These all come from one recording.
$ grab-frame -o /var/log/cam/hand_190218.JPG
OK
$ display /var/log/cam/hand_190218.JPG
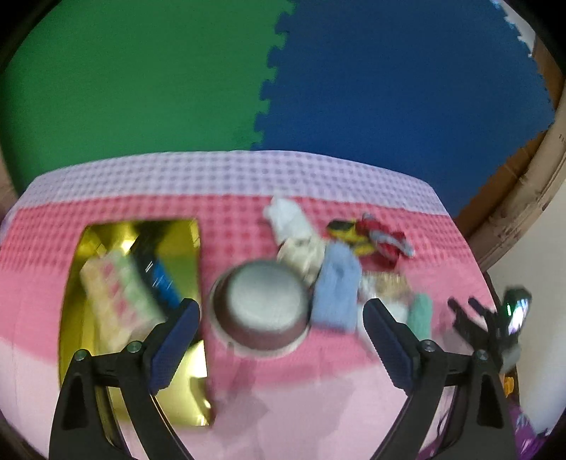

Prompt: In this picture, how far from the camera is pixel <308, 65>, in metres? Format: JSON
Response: {"estimate_m": 0.309}

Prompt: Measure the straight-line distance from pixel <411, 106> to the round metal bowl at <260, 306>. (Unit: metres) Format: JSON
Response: {"estimate_m": 0.542}

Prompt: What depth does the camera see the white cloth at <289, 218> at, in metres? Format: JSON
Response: {"estimate_m": 0.300}

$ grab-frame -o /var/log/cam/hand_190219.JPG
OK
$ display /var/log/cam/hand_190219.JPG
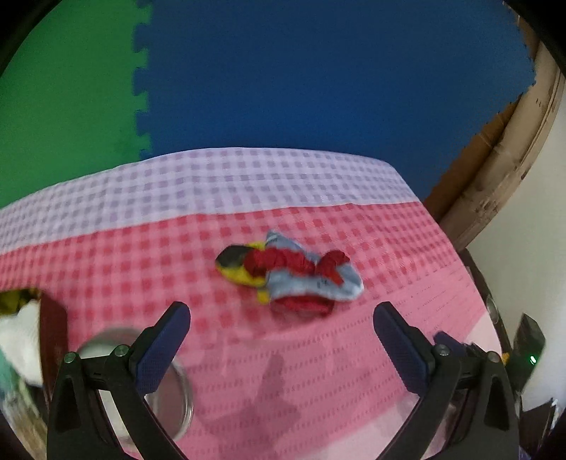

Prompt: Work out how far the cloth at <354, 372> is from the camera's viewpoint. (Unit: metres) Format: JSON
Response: {"estimate_m": 0.187}

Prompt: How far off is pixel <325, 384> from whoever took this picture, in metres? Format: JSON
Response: {"estimate_m": 0.175}

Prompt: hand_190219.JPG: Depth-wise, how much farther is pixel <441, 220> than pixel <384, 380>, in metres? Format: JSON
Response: {"estimate_m": 0.949}

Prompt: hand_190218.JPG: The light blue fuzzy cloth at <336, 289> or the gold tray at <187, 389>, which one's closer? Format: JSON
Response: {"estimate": "gold tray"}

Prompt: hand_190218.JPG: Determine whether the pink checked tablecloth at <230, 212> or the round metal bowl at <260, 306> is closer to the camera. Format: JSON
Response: {"estimate": "round metal bowl"}

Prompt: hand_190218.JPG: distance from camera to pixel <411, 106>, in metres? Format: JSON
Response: {"estimate_m": 0.384}

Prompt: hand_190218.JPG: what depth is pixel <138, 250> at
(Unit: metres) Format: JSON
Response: {"estimate_m": 0.227}

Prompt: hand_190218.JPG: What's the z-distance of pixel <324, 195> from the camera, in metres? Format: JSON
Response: {"estimate_m": 0.408}

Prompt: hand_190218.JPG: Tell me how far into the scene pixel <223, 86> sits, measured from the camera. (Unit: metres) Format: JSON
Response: {"estimate_m": 0.323}

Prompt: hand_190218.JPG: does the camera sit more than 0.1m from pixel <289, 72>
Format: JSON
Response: {"estimate": true}

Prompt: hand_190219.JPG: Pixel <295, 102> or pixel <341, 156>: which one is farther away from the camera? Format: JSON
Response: {"estimate": "pixel <341, 156>"}

